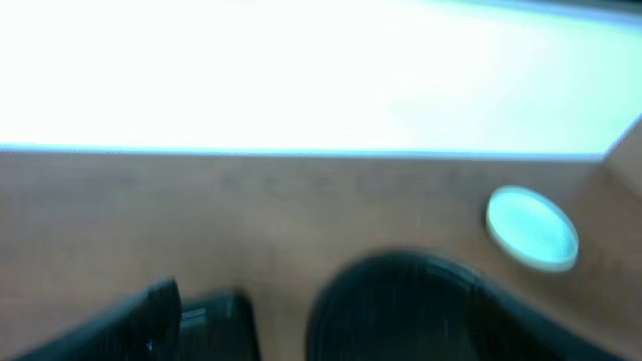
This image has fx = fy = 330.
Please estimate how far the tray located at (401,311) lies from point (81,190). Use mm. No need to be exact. Approx. 620mm
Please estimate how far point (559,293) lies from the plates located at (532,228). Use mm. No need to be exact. Approx. 146mm
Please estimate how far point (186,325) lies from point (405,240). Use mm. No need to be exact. Approx. 408mm
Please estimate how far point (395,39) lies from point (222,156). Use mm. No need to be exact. Approx. 443mm
